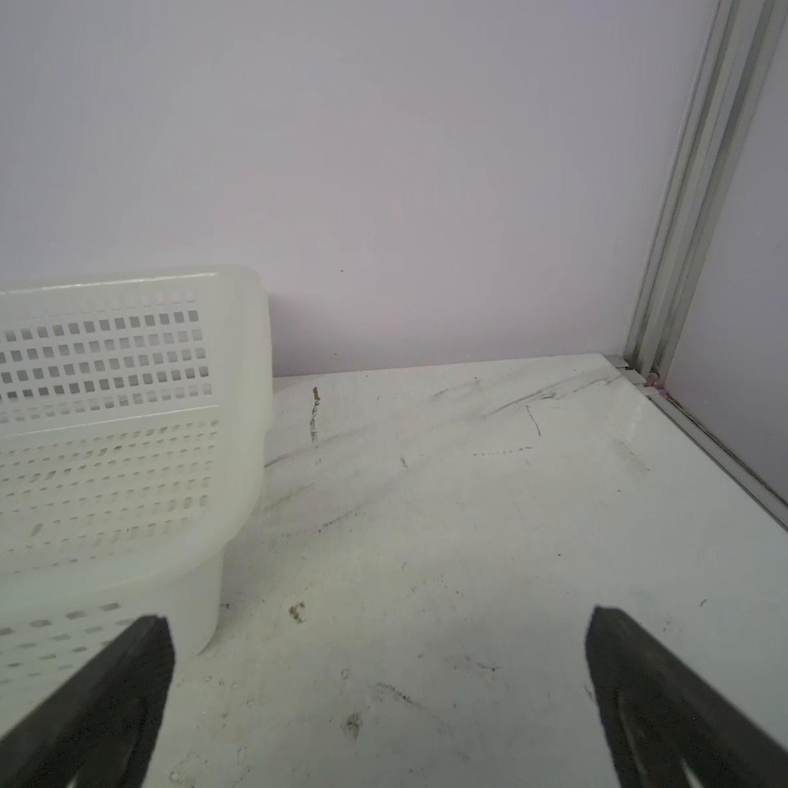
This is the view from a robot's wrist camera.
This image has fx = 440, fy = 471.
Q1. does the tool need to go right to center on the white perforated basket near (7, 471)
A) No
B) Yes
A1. A)

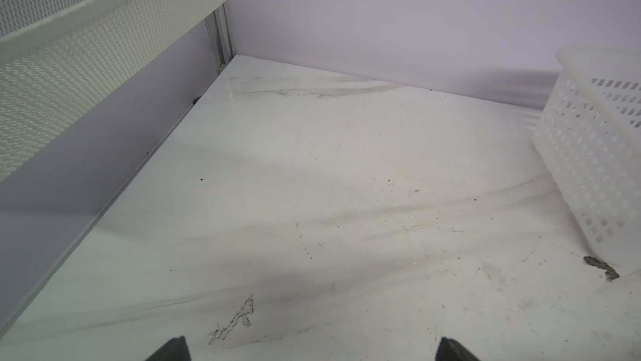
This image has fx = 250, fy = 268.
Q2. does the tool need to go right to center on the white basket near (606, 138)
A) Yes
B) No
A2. A)

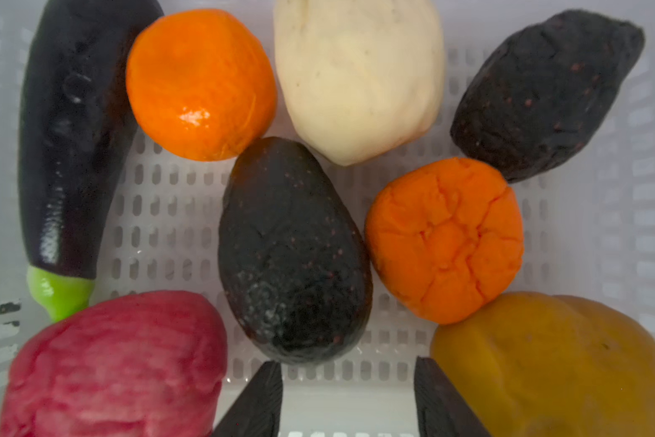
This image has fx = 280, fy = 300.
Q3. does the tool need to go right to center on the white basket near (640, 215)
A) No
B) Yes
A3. B)

